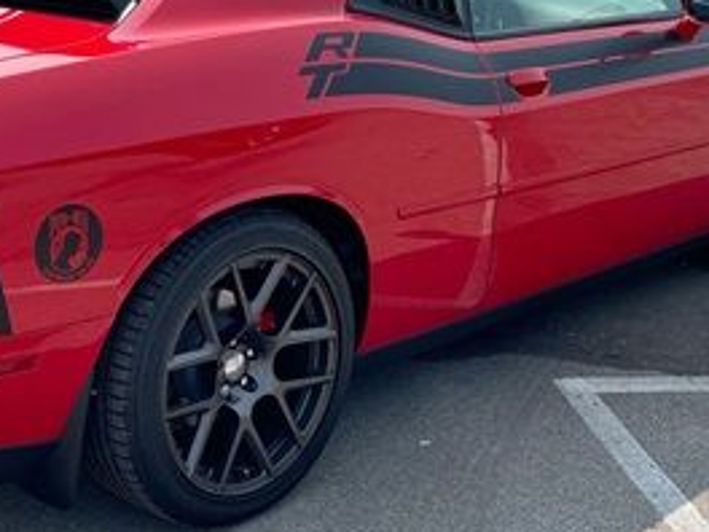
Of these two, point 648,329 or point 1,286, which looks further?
point 648,329

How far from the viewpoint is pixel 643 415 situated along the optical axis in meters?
4.09

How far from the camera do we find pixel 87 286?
2.73 metres

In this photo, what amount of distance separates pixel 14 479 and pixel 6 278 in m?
0.49

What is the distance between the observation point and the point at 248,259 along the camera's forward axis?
10.2 feet

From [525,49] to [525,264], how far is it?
0.61m

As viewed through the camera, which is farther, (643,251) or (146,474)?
(643,251)

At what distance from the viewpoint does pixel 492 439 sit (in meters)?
3.88

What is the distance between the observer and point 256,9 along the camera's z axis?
321 centimetres

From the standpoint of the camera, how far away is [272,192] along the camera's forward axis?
10.2 ft

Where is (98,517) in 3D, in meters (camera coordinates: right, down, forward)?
(-0.63, 0.62, 3.33)

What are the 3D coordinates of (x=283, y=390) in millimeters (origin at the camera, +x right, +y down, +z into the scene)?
(-175, 305, 3338)

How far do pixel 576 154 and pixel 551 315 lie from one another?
0.99 m

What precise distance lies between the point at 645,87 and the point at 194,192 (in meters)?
1.90

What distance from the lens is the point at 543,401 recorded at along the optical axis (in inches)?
163

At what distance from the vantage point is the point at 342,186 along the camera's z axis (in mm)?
3293

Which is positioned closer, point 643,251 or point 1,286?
point 1,286

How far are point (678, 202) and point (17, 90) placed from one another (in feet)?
8.69

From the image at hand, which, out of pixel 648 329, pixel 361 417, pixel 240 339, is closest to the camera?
pixel 240 339

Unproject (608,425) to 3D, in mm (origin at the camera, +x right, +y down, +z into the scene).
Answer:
(715, 454, 4004)

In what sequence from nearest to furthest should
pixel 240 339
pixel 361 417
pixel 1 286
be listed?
pixel 1 286 → pixel 240 339 → pixel 361 417

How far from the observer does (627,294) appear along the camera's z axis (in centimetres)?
517

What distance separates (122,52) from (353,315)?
98cm
